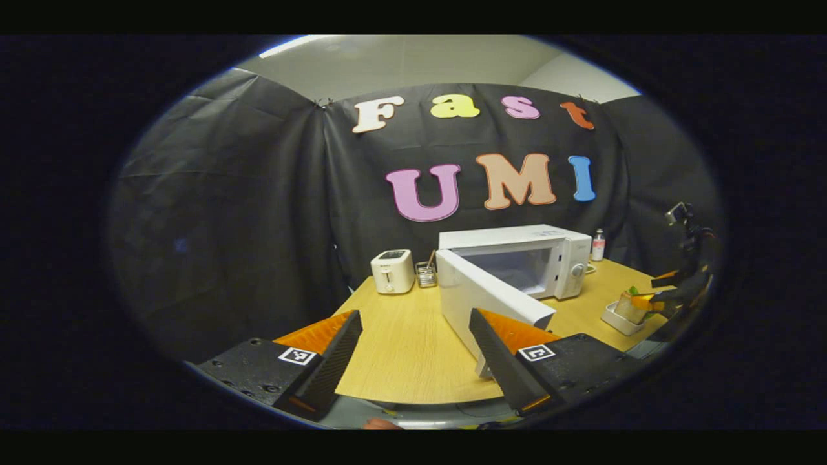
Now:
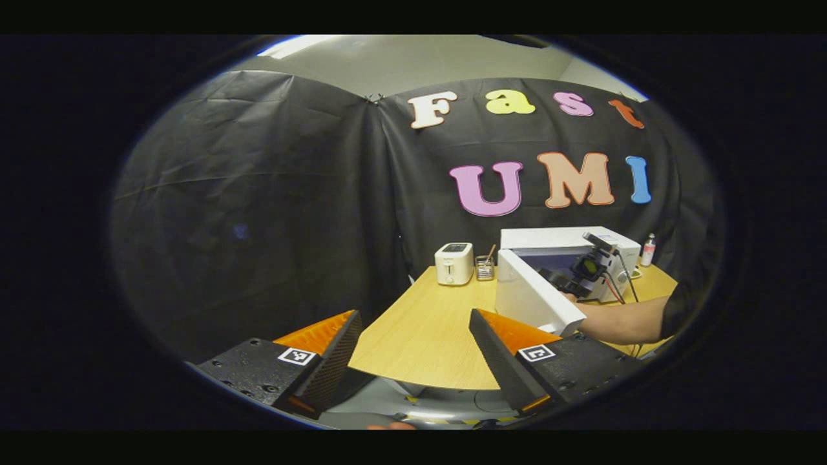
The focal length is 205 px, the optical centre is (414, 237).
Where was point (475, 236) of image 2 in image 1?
[412, 242]
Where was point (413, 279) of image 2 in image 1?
[353, 289]
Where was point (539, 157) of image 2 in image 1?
[477, 159]
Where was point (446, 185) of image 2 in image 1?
[382, 190]
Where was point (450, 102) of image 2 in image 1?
[395, 106]
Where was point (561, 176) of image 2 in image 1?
[500, 177]
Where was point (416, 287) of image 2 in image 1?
[356, 297]
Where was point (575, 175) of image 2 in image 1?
[514, 176]
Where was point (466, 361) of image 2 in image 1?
[414, 373]
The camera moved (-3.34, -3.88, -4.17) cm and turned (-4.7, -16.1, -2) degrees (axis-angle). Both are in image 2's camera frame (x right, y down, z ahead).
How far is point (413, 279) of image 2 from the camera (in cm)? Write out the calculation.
Same point in image 1: (353, 289)
Lens distortion: too large to triangulate
Estimated depth: about 109.0 cm
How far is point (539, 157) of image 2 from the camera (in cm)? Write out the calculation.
Same point in image 1: (477, 159)
Lens distortion: too large to triangulate
Estimated depth: about 69.3 cm
